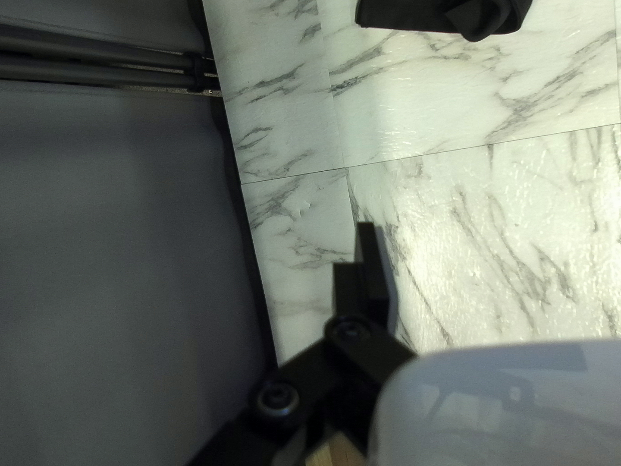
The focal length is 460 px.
(1) Quick check: how far is the spot at pixel 27,59 from the spot at pixel 294,93?
[a] 30.0 cm
[b] 16.4 cm
Solution: a
(2) Which one is deeper in the image, the spot at pixel 27,59 or the spot at pixel 205,285?
[a] the spot at pixel 27,59
[b] the spot at pixel 205,285
Solution: b
(3) Now find how far the spot at pixel 230,336 is from the spot at pixel 57,207.
[a] 46.8 cm
[b] 29.5 cm
Solution: b
(4) Tell me the distance from the viewpoint to the spot at pixel 611,109.
[a] 17.7 cm
[b] 48.8 cm
[c] 10.6 cm
[d] 29.4 cm
Solution: b
(5) Between the spot at pixel 611,109 and the spot at pixel 377,39, how far is it?
[a] 42.9 cm
[b] 111.7 cm
[c] 69.2 cm
[d] 26.6 cm
Solution: d
(6) Camera-to-spot at pixel 377,39 range?
[a] 35.4 cm
[b] 87.7 cm
[c] 55.7 cm
Solution: c
